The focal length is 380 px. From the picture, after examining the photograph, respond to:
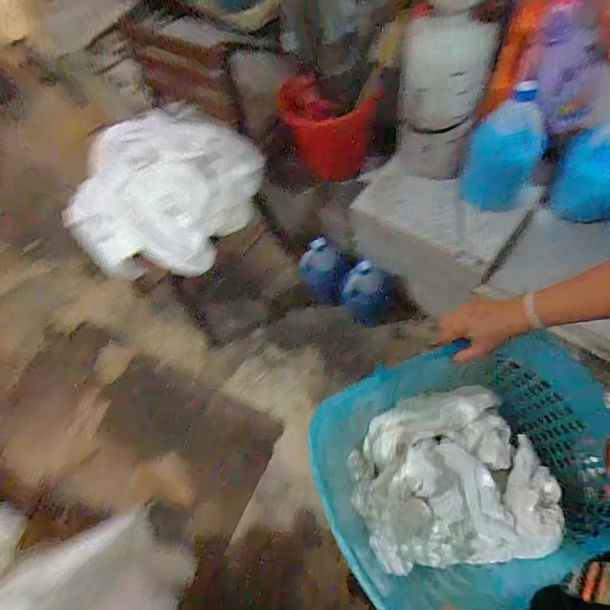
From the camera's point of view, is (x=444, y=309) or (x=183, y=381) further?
(x=183, y=381)

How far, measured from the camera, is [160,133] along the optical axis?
101.2 cm

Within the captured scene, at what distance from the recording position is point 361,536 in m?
0.707

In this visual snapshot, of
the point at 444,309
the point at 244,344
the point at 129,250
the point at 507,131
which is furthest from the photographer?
the point at 244,344

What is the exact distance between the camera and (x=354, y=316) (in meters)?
1.267

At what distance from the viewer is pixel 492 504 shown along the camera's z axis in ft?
2.019

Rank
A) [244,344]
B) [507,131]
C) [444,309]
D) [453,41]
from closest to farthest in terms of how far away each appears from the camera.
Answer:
[453,41] < [507,131] < [444,309] < [244,344]

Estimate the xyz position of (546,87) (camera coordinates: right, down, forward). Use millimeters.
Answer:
(502, -451, 786)

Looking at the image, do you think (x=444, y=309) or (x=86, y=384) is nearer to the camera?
(x=444, y=309)

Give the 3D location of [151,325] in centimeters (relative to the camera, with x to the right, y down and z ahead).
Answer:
(-57.7, 7.8, 142.3)

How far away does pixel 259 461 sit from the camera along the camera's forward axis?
125.2cm

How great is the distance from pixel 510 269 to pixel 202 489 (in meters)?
1.119

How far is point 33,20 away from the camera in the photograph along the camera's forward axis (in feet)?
5.181

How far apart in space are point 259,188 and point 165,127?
289 mm

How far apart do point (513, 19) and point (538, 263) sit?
1.867 ft

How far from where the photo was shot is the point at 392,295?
119.1cm

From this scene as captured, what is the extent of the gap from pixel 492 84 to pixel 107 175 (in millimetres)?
1020

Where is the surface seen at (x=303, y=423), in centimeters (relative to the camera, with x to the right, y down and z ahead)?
(-0.5, 39.5, 125.8)

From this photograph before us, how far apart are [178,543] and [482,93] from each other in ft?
4.744

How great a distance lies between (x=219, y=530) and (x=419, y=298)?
0.923 m

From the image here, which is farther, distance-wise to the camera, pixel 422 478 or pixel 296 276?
pixel 296 276

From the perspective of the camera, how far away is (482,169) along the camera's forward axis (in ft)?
3.120

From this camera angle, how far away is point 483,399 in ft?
2.384
